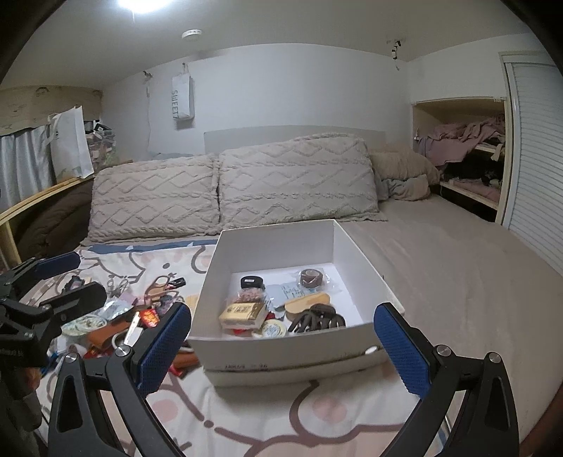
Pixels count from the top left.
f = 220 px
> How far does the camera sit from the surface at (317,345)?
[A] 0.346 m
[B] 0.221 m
B
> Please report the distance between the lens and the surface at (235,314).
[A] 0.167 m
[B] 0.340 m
B
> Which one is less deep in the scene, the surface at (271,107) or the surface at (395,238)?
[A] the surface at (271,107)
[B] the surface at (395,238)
B
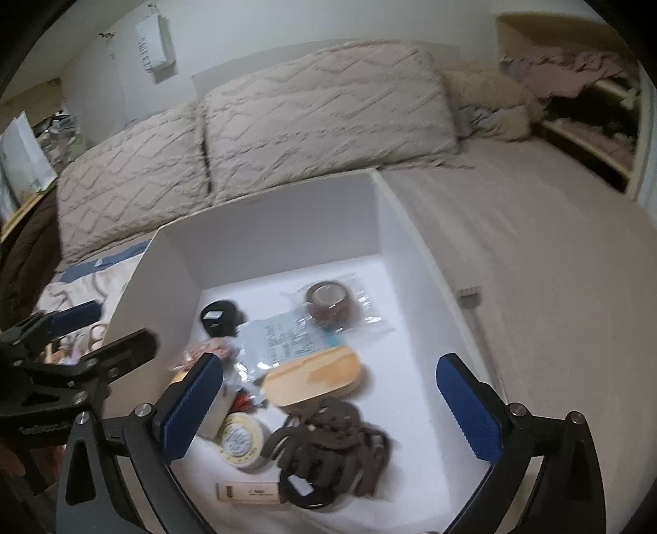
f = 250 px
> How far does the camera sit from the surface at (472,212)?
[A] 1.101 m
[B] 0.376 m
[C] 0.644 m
B
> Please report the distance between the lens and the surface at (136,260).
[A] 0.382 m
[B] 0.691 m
A
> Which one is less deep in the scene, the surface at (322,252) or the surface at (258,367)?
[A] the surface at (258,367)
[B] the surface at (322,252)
A
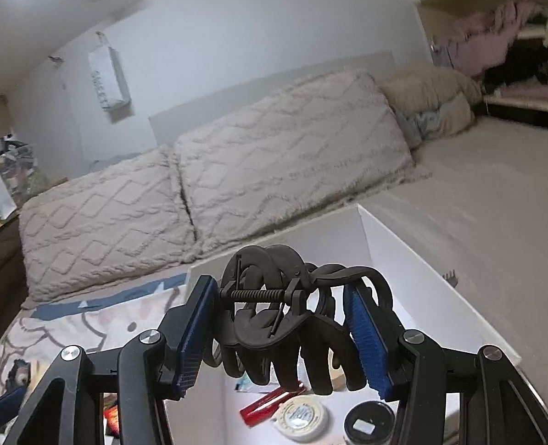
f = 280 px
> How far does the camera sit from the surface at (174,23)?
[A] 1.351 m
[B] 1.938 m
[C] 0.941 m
C
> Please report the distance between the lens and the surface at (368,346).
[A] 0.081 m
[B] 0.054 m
A
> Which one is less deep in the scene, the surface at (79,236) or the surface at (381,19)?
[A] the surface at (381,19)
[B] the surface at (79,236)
B
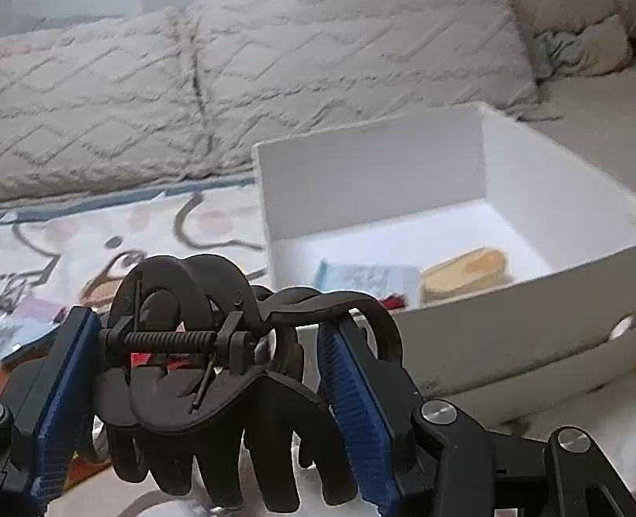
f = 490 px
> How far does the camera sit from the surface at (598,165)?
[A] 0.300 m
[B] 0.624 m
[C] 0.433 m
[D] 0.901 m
B
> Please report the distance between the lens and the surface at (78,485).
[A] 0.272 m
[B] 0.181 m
A
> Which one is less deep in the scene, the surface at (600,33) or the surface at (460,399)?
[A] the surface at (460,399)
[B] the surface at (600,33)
A
